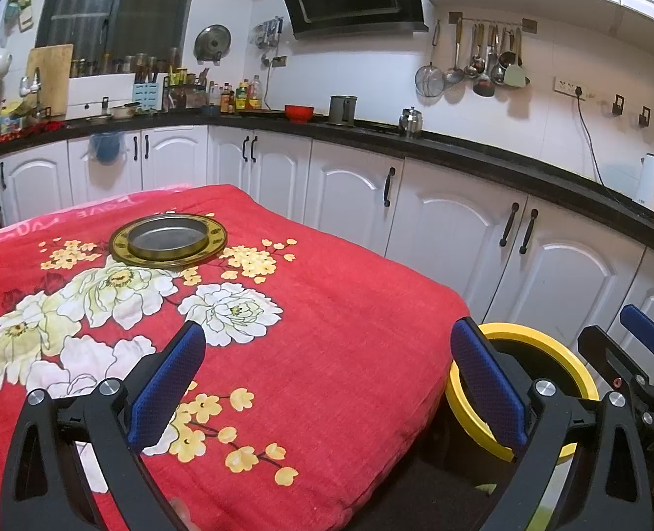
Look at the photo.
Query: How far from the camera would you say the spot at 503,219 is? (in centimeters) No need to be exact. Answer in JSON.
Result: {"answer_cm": 72}
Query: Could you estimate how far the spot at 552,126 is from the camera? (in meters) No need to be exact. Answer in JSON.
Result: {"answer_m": 0.90}
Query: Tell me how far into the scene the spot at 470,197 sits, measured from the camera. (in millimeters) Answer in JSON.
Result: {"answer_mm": 766}
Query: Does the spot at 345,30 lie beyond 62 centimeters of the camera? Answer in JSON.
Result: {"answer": true}
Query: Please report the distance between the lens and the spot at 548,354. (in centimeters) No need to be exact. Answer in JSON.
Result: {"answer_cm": 40}
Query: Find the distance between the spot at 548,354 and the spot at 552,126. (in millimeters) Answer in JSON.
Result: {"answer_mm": 1051}
